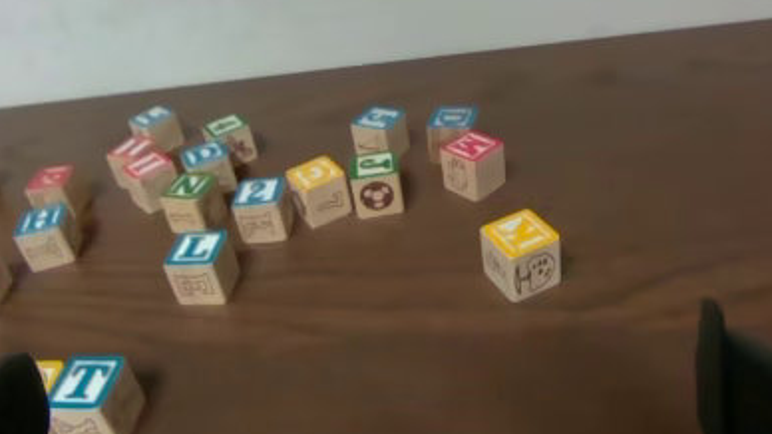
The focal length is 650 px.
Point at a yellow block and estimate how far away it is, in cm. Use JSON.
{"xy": [518, 231], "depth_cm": 33.1}
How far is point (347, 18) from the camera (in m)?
0.61
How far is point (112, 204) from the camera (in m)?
0.49
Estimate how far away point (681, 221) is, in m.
0.36
